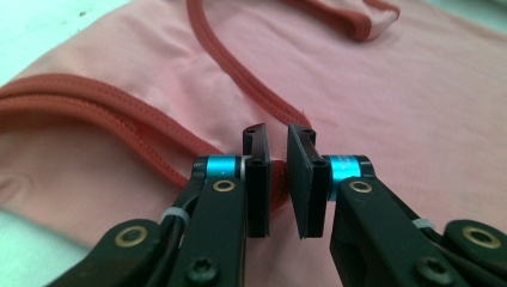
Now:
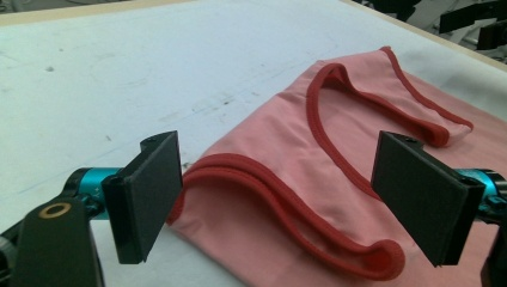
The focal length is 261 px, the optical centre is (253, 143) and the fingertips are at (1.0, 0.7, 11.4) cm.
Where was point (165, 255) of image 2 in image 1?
out of view
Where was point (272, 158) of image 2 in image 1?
[123, 72]
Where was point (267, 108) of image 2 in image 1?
[126, 8]
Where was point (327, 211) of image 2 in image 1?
[212, 132]
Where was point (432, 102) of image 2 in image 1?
out of view
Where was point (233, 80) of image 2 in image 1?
out of view
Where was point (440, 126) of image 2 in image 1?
[363, 15]
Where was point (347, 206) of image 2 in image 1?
[234, 121]
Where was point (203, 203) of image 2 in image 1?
[31, 154]
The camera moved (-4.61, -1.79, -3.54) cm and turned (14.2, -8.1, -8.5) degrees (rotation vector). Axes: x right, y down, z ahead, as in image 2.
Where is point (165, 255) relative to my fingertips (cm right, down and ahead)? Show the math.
Same point in image 1: out of view, so can't triangulate
Depth ≈ 13.1 cm
Right of the camera = (x - centre x) × depth / focal length = (165 - 253) × 13.1 / 261 = -4.4 cm
Down from the camera = (y - centre y) × depth / focal length = (255 - 143) × 13.1 / 261 = 5.6 cm
From the fingertips = (right, down, depth) - fingertips = (-4.4, 5.6, 13.1) - (1.0, 0.7, 11.4) = (-5.4, 4.9, 1.7) cm
Between the fingers? no
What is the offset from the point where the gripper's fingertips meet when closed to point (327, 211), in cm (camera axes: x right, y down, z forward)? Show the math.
Same point in image 1: (212, 132)
Lens distortion: small
Corrected for the turn = (212, 132) rotated by (-14.2, 8.1, 8.5) degrees = (246, 194)
Disparity in x = 246 - 327 = -81 px
Pixels from centre = 246 - 253 = -7 px
Depth = (focal length × move right - pixels from centre × move ahead) / disparity = (261 × (-4.61) - (-7) × (-3.54)) / (-81) = (-1203.21 - 24.78) / (-81) = -1227.99 / (-81) = 15.2 cm
Right of the camera = (x - centre x) × depth / focal length = (327 - 253) × 15.2 / 261 = 4.3 cm
Down from the camera = (y - centre y) × depth / focal length = (211 - 143) × 15.2 / 261 = 4.0 cm
From the fingertips = (right, down, depth) - fingertips = (4.3, 4.0, 15.2) - (1.0, 0.7, 11.4) = (3.3, 3.3, 3.8) cm
Between the fingers? no
